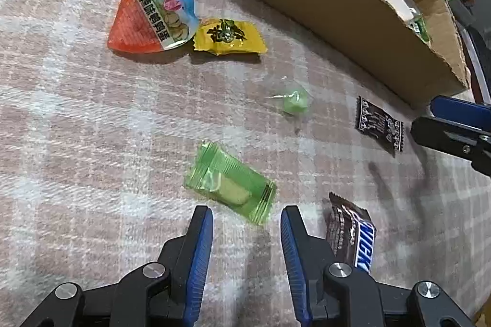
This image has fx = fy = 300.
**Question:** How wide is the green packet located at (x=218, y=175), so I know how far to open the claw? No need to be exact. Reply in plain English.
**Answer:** The width of the green packet located at (x=218, y=175) is 1 in.

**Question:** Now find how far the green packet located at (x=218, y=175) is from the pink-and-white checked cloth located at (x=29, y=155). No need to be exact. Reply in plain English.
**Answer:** The pink-and-white checked cloth located at (x=29, y=155) and the green packet located at (x=218, y=175) are 4 in apart.

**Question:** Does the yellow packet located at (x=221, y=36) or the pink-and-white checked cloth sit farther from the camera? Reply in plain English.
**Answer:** Between the yellow packet located at (x=221, y=36) and the pink-and-white checked cloth, the one lying at greater depth is the yellow packet.

